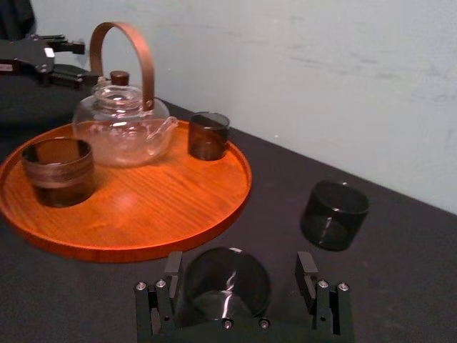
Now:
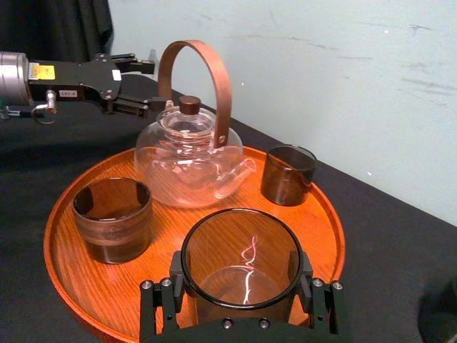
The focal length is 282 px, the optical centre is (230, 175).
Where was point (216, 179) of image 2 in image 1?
[147, 137]
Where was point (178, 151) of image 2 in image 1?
[113, 115]
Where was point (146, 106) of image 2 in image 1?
[80, 79]
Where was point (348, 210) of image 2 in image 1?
[258, 162]
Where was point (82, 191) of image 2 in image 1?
[28, 148]
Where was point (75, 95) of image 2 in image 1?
[10, 69]
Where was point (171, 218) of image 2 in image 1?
[112, 174]
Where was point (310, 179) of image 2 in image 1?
[227, 138]
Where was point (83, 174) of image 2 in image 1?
[23, 145]
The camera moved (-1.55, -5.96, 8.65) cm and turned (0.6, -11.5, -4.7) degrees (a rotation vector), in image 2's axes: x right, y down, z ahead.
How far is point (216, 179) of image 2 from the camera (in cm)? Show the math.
Same point in image 1: (147, 137)
Lens distortion: small
Corrected for the turn = (147, 137) rotated by (-0.6, 11.5, 4.7) degrees = (209, 137)
Parallax in y = 137 - 179 = -42 px
Pixels from centre = 137 - 175 = -38 px
Depth = (focal length · move down - pixels from centre · move ahead) / parallax = (282 · (-5.96) - (-38) · 8.65) / (-42) = (-1680.72 - (-328.7)) / (-42) = -1352.02 / (-42) = 32.2 cm
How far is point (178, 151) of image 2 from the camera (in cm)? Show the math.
Same point in image 1: (113, 115)
Lens distortion: small
Corrected for the turn = (113, 115) rotated by (-0.6, 11.5, 4.7) degrees = (180, 115)
Parallax in y = 115 - 151 = -36 px
Pixels from centre = 115 - 175 = -60 px
Depth = (focal length · move down - pixels from centre · move ahead) / parallax = (282 · (-5.96) - (-60) · 8.65) / (-36) = (-1680.72 - (-519)) / (-36) = -1161.72 / (-36) = 32.3 cm
